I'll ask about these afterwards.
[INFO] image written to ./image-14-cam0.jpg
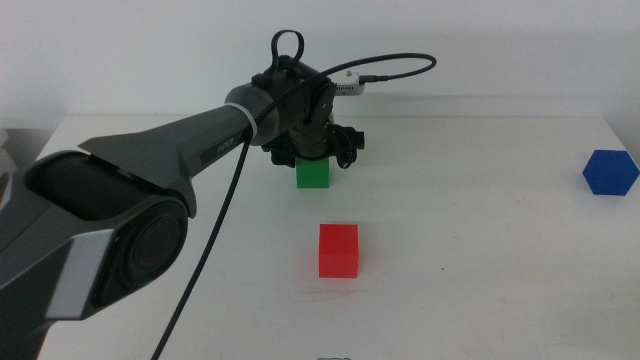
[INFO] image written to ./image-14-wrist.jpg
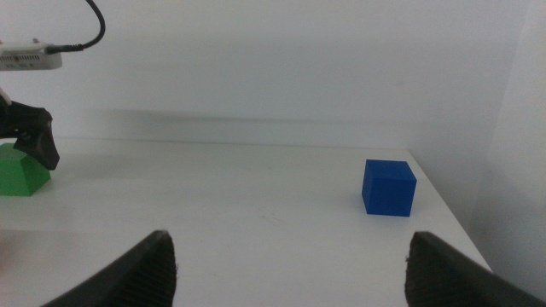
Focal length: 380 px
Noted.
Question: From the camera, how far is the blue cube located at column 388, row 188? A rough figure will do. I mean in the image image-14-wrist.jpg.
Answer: about 18 inches

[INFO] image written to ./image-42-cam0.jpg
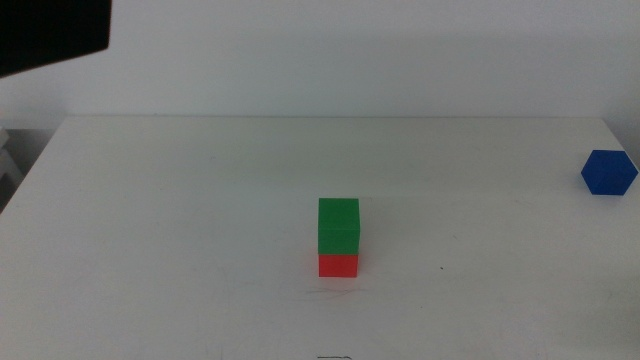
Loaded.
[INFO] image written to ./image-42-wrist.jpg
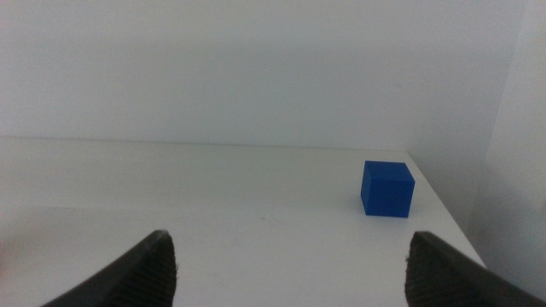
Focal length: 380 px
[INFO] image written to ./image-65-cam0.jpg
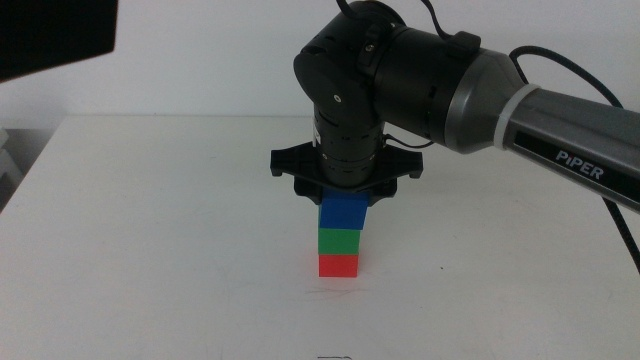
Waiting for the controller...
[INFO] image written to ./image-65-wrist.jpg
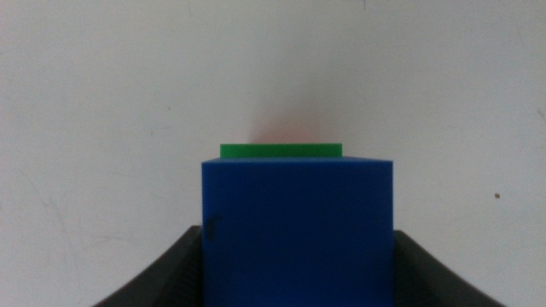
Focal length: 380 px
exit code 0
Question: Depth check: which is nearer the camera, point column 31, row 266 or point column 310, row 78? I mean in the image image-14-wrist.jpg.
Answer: point column 31, row 266

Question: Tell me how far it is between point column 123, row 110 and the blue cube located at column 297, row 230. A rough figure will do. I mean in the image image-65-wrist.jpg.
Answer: about 7 inches

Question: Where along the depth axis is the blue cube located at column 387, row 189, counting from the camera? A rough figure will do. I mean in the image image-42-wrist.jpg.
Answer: about 18 inches

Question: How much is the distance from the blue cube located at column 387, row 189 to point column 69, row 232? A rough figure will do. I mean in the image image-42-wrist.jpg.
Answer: about 15 inches

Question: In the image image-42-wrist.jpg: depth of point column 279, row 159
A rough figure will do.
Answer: about 25 inches

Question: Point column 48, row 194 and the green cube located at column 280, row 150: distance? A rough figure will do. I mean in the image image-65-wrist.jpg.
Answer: about 6 inches

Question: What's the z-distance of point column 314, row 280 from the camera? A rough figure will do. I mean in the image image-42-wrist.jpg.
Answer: about 15 inches

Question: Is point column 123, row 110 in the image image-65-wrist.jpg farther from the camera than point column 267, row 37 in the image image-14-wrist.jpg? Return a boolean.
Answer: false

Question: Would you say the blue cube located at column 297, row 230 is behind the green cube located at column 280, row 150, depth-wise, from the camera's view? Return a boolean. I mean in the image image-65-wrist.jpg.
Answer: false

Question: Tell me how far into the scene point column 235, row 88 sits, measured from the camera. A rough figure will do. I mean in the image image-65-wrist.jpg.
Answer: about 10 inches

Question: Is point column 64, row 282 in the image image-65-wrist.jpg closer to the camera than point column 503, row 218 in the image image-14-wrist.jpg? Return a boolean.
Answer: true

